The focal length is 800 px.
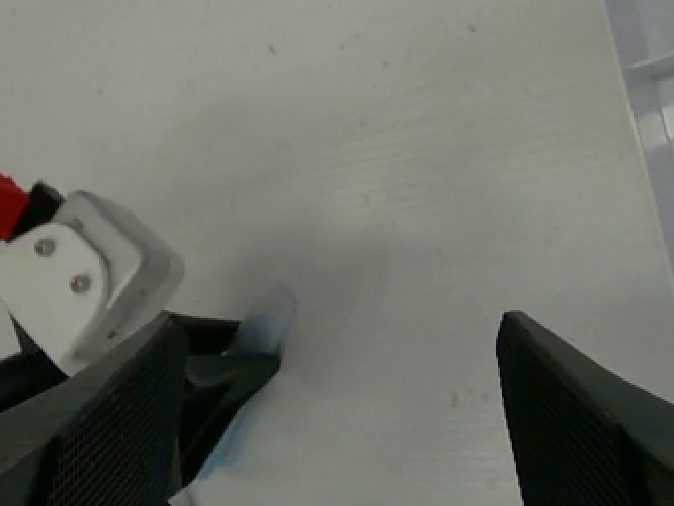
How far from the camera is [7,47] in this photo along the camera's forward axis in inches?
20.27

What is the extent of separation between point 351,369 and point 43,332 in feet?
0.553

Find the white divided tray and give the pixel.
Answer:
[662, 104]

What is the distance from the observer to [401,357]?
36.1cm

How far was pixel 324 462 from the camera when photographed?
1.293 ft

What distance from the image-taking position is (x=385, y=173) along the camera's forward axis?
35.5 cm

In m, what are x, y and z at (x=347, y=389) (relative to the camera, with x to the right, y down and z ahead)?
(0.005, 0.064, 0.381)

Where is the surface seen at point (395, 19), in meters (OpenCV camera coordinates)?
(0.026, -0.102, 0.344)

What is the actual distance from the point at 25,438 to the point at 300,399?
0.316 meters

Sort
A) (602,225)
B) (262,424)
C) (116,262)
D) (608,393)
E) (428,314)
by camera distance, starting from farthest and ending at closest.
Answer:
1. (262,424)
2. (428,314)
3. (602,225)
4. (116,262)
5. (608,393)

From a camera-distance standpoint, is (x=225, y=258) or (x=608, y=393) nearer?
(x=608, y=393)

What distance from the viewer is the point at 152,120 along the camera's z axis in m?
0.441

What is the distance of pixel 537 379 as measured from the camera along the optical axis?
0.114 meters

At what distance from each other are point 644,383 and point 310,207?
169mm

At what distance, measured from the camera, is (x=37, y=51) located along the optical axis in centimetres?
49.6

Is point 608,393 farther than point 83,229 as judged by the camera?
No

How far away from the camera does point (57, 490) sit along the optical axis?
0.082 m

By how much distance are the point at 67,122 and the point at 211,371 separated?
9.01 inches
